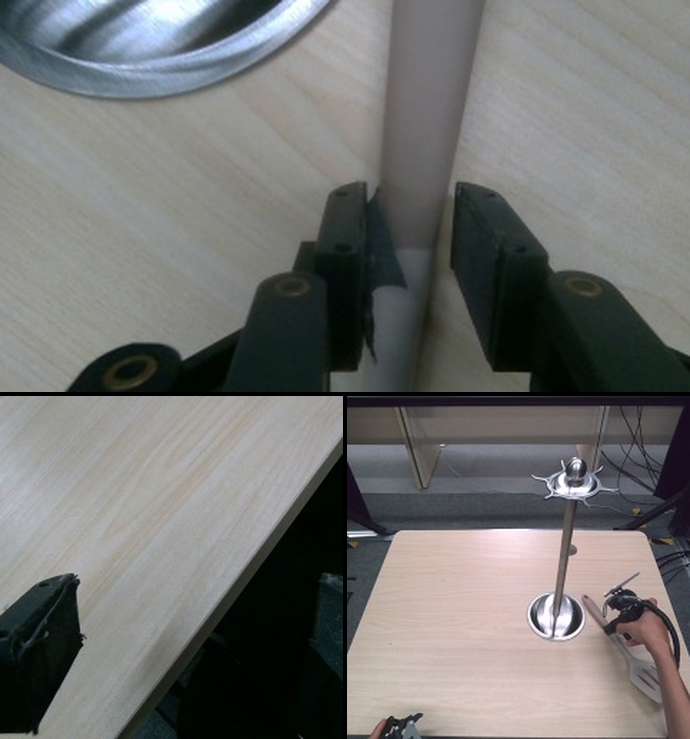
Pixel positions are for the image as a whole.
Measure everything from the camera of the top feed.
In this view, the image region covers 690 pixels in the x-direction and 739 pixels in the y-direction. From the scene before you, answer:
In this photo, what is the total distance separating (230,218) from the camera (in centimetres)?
12.9

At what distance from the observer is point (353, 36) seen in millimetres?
125

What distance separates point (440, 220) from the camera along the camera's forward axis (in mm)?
95

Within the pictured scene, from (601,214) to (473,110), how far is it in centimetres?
4.7

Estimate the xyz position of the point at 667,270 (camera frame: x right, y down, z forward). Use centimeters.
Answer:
(9.2, 2.1, 11.6)

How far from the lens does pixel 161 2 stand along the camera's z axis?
5.00 inches

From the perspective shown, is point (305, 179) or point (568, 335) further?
point (305, 179)

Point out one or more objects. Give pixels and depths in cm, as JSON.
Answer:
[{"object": "spatula", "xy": [427, 99], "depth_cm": 8.7}]

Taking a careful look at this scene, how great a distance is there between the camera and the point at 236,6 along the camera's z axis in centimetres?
12.5

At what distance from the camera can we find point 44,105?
0.442 ft

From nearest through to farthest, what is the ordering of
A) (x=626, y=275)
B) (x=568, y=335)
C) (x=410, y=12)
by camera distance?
(x=568, y=335) → (x=410, y=12) → (x=626, y=275)

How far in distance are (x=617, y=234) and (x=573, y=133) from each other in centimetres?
3.1

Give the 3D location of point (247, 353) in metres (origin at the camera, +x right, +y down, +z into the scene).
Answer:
(-0.012, 0.020, 0.056)

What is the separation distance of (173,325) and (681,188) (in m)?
0.153

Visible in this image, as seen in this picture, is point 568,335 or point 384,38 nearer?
point 568,335

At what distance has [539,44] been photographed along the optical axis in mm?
119

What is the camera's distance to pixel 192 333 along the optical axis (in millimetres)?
131

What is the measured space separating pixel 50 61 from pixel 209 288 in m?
0.082
